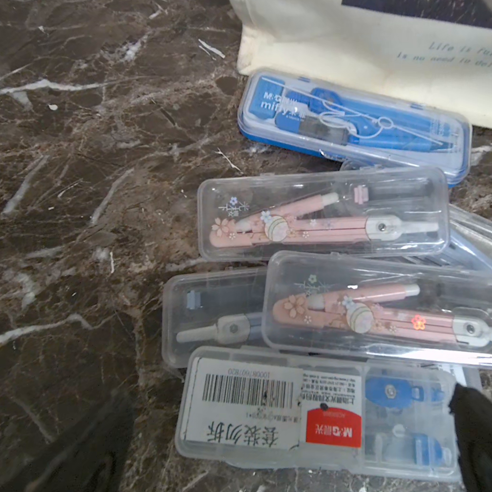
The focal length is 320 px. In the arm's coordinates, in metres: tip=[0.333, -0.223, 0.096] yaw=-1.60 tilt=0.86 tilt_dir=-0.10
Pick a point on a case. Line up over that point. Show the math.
Case: pixel (369, 211)
Where the gripper would land: (282, 394)
Gap right in the image: about 0.048 m
Gap up in the image: about 0.084 m
Image right, in the arm's axes = (cos(yaw), sin(yaw)) = (cos(-1.60), sin(-1.60)) = (-0.029, -1.000)
Image up, in the arm's axes = (-sin(yaw), cos(yaw)) = (1.000, -0.029)
Move = gap right * image right + gap up * image up = 0.048 * (-0.029, -1.000) + 0.084 * (1.000, -0.029) = (0.083, -0.050) m
New position = tip + move = (0.333, -0.223) + (0.083, -0.050) = (0.416, -0.273) m
Distance to move = sqrt(0.083^2 + (-0.050)^2) = 0.097 m
Lined up before moving (within 0.02 m)? 0.097 >= 0.02, so no
